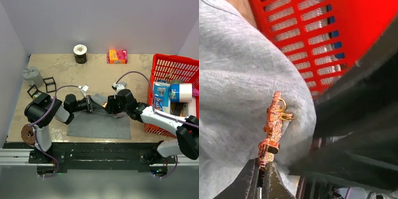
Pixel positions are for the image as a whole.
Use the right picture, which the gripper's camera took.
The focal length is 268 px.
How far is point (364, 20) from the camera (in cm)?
32.8
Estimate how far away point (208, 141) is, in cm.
16.6
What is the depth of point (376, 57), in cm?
17.3
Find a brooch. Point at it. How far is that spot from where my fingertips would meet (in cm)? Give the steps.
Where the fingertips would meet: pixel (262, 167), depth: about 14.8 cm
Brooch: pixel (274, 124), depth: about 13.0 cm
Forward = object depth - fingertip depth = 13.0 - 14.8 = -1.8 cm
Right of the fingertips: about 0.7 cm
Down from the fingertips: about -2.4 cm
Straight-line distance = sqrt(forward^2 + right^2 + down^2) = sqrt((-1.8)^2 + 0.7^2 + (-2.4)^2) = 3.1 cm
